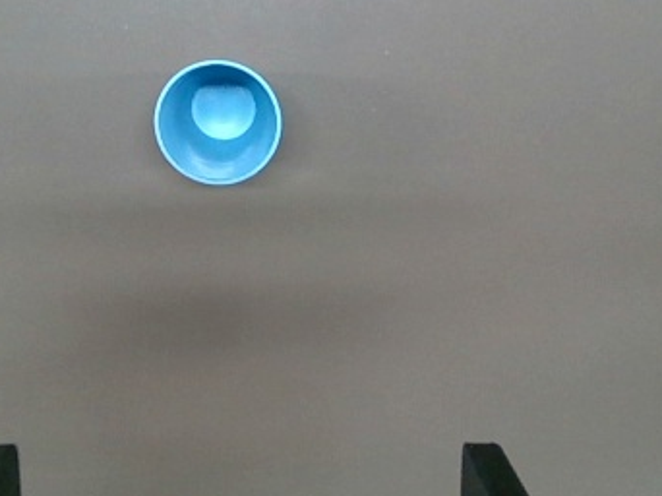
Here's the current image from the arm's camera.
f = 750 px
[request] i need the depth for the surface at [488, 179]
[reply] 23.7 in from the camera.
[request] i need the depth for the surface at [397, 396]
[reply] 25.4 in from the camera.
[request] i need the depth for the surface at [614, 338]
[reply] 25.7 in from the camera.
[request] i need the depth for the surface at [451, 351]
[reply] 25.2 in from the camera.
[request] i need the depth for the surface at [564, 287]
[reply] 25.0 in from the camera.
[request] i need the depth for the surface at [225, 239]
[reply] 23.2 in from the camera.
